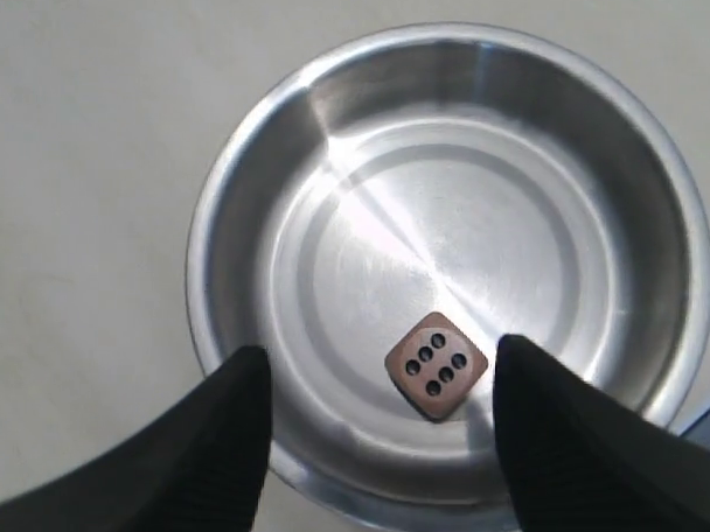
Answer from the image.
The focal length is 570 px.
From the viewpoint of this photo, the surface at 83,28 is 0.29 m away.
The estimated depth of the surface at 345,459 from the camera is 0.21 m.
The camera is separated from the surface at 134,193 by 0.27 m.
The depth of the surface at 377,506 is 0.19 m.
